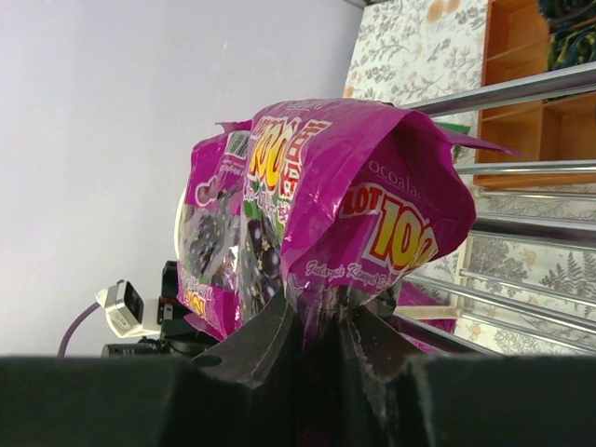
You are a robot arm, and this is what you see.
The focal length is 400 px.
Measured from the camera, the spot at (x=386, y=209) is 11.6 cm away.
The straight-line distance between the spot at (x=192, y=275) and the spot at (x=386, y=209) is 22.2 cm.
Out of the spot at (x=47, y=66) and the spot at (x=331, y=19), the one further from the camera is the spot at (x=331, y=19).
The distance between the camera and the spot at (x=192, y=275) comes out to 30.7 cm.
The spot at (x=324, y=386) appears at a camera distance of 11.4 cm.
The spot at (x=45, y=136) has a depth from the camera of 75.4 cm.
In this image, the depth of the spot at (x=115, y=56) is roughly 76.0 cm.
